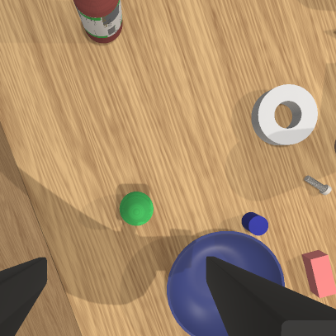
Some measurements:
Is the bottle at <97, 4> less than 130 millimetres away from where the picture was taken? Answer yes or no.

No

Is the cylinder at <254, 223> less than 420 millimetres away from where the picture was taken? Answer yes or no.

Yes

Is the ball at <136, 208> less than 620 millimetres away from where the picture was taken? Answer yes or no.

Yes

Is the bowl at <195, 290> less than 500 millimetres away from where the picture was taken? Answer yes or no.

Yes

